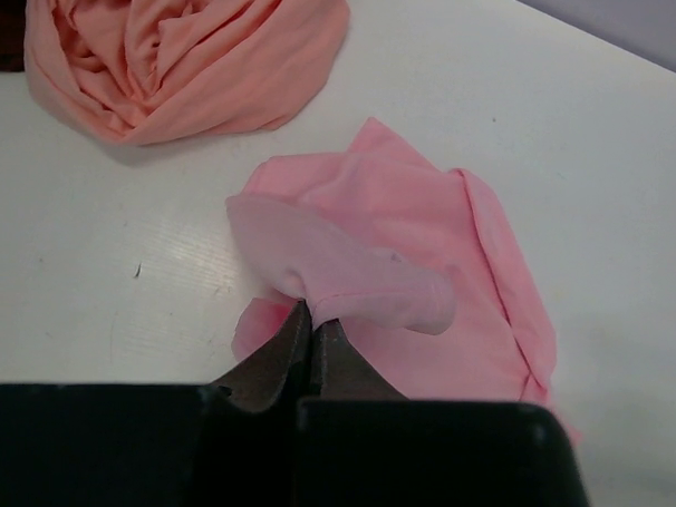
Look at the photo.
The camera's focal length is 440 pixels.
If you measured from the camera, would the spot at pixel [586, 339] or the spot at pixel [354, 330] be closer? Tell me briefly. -> The closer one is the spot at pixel [354, 330].
If you measured from the camera, would the spot at pixel [285, 105] or the spot at pixel [69, 77] be closer? Tell me briefly. -> The closer one is the spot at pixel [69, 77].
If you measured from the camera, would the spot at pixel [353, 9] or the spot at pixel [7, 84] be closer? Tell me briefly. -> The closer one is the spot at pixel [7, 84].
Range to the spot at pixel [245, 348]? Measure in centimetres. A rough figure will do. Tell me briefly. -> About 34cm.
How long would a straight line from the spot at pixel [354, 330] to the spot at pixel [245, 348] be? Measure in centimetres. A rough figure will do. Tell me briefly. -> They're about 9cm apart.
